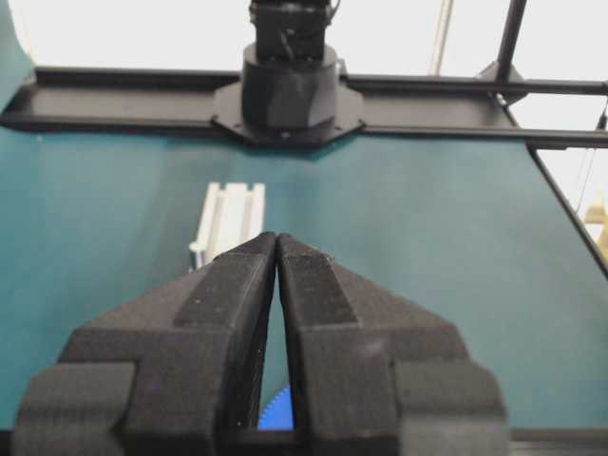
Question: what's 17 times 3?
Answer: it's 51

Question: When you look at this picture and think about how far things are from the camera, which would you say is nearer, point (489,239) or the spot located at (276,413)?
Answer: spot located at (276,413)

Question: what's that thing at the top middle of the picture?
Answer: it's a dark, round base mounted on a black rail, with something upright rising from it.

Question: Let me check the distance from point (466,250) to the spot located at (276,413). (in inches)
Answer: 11.6

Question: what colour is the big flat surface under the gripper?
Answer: it's a dark teal or blue-green colour.

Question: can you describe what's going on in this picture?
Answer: a dark two-fingered gripper is reaching over a flat work surface, with its tips close together. there's a pale ridged object lying past the fingertips, and part of something bright partly hidden behind the gripper. a black frame runs along the far edge.

